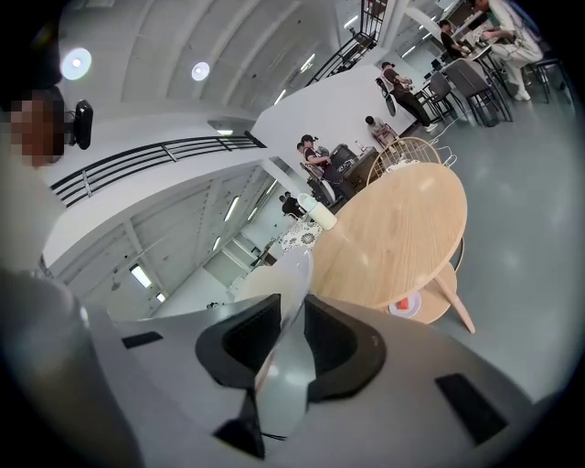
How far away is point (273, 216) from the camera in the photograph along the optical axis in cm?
560.8

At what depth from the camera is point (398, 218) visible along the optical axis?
301 millimetres

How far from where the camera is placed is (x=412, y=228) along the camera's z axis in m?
0.24

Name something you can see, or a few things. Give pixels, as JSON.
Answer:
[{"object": "plate", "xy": [296, 273]}]

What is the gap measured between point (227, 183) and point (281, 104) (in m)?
2.70

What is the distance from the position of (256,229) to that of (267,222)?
0.60m

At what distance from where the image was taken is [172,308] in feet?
12.17

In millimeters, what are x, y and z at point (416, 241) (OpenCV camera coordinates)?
(242, 24, 216)

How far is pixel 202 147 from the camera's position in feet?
8.14

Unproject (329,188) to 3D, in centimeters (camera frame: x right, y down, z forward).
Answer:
(59.9, -65.5, 213.7)

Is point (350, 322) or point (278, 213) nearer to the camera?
point (350, 322)

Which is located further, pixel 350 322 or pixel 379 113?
pixel 379 113

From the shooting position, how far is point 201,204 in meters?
2.93

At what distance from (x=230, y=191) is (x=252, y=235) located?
8.450 ft

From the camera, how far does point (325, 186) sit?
2121 mm

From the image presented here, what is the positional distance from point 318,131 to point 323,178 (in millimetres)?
2044

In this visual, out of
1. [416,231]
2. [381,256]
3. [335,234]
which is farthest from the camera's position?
[335,234]

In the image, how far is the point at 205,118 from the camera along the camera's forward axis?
3.05m
